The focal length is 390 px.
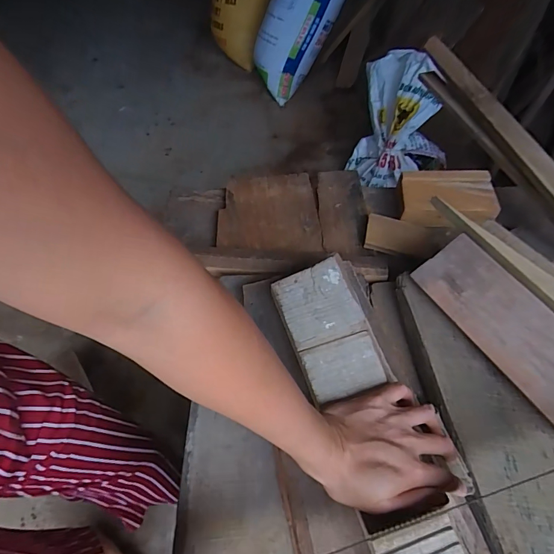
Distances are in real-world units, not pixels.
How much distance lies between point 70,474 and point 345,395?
15.59 inches

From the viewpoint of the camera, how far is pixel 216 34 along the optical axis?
211.9cm

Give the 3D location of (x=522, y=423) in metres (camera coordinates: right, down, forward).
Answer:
(0.265, 0.157, 0.418)

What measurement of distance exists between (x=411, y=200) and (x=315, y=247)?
0.169 m

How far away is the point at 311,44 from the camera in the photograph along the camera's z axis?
6.179ft

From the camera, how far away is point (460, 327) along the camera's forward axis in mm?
462

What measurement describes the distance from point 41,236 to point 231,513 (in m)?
0.364

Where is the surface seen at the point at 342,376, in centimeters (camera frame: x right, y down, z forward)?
(6.8, 10.3, 40.4)

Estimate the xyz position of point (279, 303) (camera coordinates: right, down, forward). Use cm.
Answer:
(0.3, 3.1, 45.4)

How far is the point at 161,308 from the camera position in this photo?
183 mm

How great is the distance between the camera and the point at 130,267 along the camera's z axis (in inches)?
6.38

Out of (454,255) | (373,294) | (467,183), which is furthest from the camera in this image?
(467,183)

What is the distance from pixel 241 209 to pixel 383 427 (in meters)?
0.421

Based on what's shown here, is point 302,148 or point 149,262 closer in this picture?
point 149,262

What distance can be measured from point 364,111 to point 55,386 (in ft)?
5.684

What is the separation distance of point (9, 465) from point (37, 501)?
2.433 feet

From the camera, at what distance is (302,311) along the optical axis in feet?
1.458

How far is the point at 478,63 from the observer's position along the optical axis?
1.560 meters

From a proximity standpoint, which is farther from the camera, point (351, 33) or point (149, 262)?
point (351, 33)

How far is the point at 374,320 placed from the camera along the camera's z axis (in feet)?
1.590

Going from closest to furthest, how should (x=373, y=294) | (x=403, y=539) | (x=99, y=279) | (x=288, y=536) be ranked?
(x=99, y=279) < (x=403, y=539) < (x=288, y=536) < (x=373, y=294)

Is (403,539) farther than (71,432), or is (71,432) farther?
(71,432)

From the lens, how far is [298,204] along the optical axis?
2.137 feet
